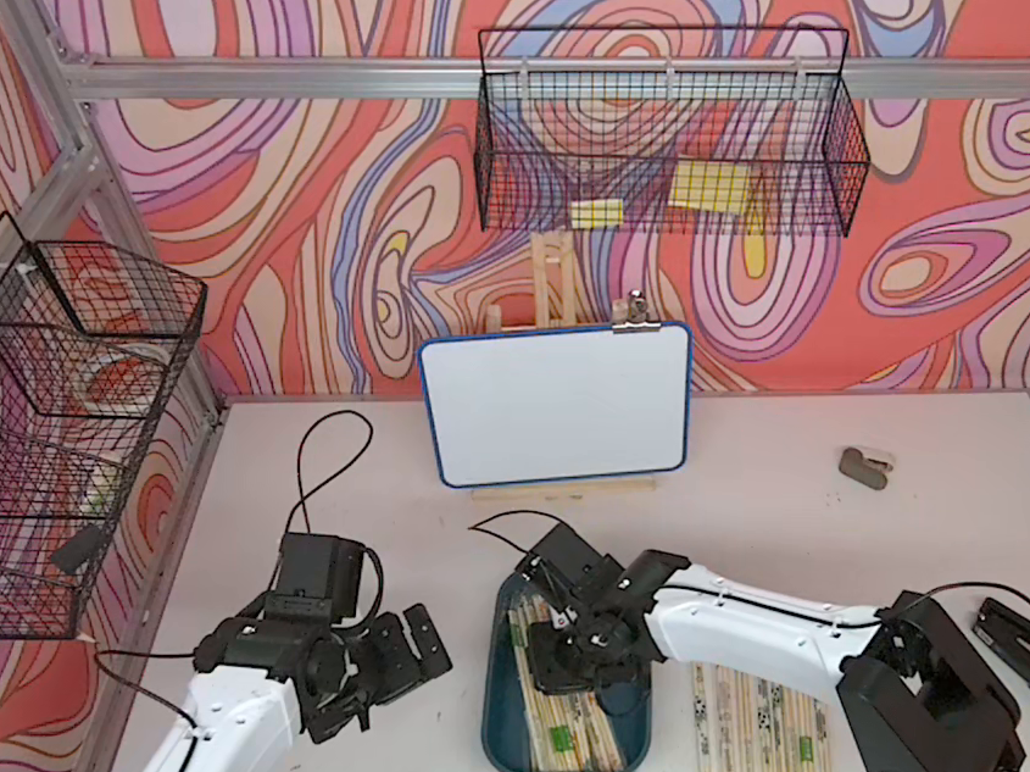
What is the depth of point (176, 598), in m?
1.028
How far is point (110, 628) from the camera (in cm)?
102.6
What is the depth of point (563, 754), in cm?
89.1
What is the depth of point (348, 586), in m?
0.687
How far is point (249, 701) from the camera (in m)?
0.543
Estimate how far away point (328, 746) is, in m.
0.777
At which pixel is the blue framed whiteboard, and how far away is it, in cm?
(516, 423), 104.6 cm
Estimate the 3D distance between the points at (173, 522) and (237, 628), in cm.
63.8
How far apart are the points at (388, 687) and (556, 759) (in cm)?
21.3
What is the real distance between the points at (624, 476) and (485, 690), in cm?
33.8
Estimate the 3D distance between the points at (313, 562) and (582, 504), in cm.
49.7
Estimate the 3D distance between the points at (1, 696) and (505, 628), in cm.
48.2
